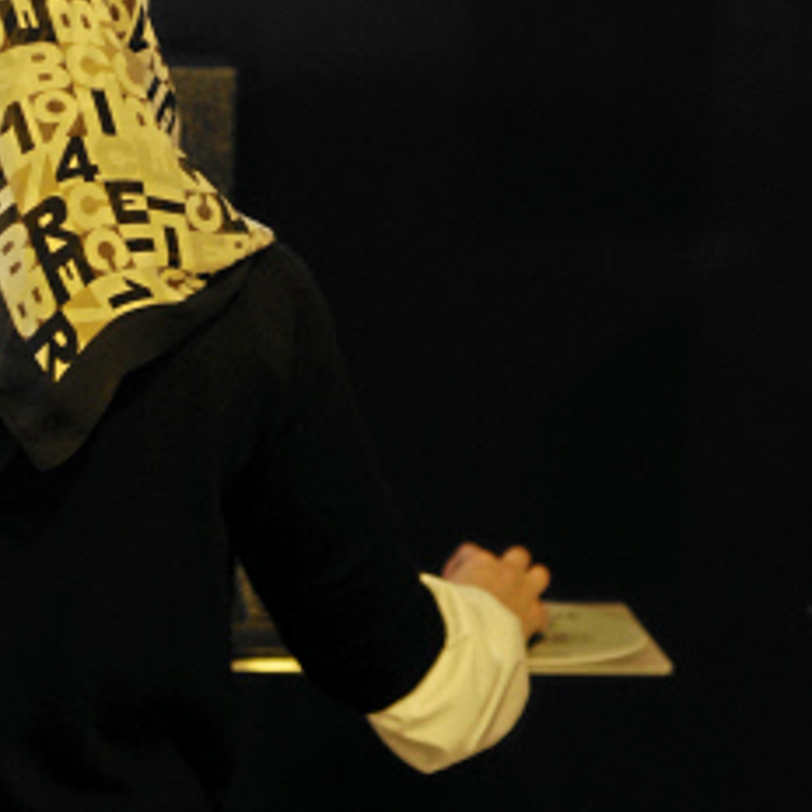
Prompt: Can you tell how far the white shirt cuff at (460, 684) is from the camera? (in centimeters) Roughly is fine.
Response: Looks like 187cm.

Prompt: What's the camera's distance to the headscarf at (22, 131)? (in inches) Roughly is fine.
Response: The headscarf at (22, 131) sits about 66in away.

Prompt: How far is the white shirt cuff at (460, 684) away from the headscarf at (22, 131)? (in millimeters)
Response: About 477mm, straight-line.

